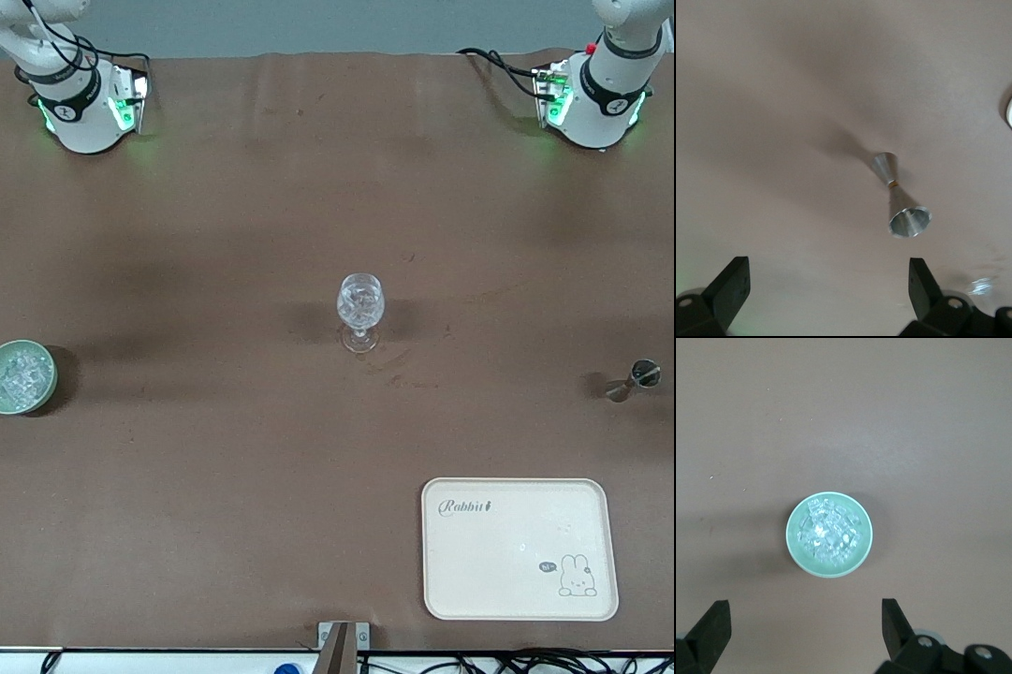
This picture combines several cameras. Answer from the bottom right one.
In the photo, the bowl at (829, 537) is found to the right of the gripper.
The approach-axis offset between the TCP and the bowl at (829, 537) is 28.5 cm.
